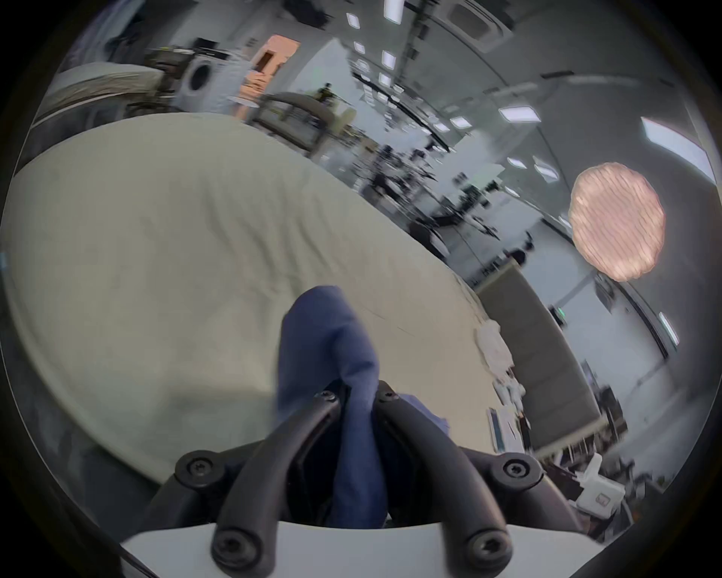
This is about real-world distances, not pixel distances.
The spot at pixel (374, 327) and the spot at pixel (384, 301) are 4.0 inches apart.
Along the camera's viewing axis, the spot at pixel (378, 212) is 41.1 inches out.
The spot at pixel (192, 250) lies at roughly 9.9 inches from the camera.
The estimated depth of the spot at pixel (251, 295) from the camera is 11.1 inches.
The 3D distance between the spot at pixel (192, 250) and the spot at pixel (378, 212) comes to 36.5 inches.
